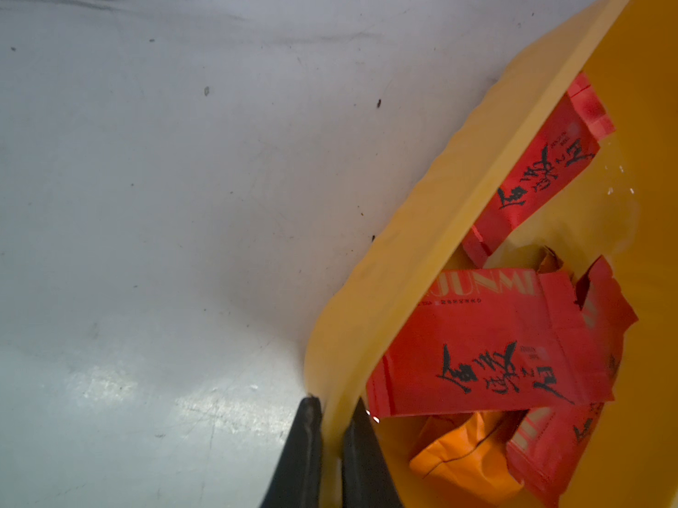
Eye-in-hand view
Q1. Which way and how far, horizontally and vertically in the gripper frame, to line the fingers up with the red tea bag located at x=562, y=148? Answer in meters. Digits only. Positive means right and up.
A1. (+0.102, +0.059)

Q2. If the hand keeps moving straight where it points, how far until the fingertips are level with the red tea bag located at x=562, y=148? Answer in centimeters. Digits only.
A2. 6.4

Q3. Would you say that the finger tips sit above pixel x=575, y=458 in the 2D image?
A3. yes

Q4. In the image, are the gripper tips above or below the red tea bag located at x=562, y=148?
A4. below

